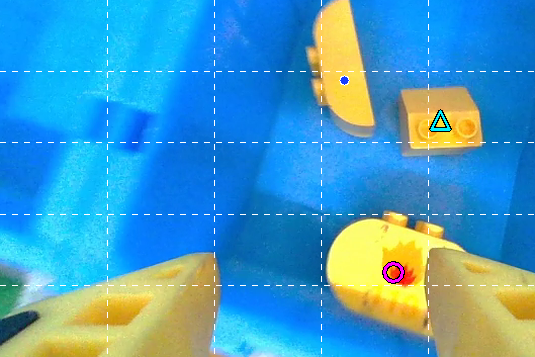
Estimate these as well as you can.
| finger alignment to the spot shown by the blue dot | 0.4 in right; 0.4 in up |
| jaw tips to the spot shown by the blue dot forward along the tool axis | 4.1 in |
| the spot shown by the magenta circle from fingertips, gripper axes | 1.2 in right; 2.0 in down; 1.9 in forward |
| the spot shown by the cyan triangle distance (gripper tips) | 4.0 in |
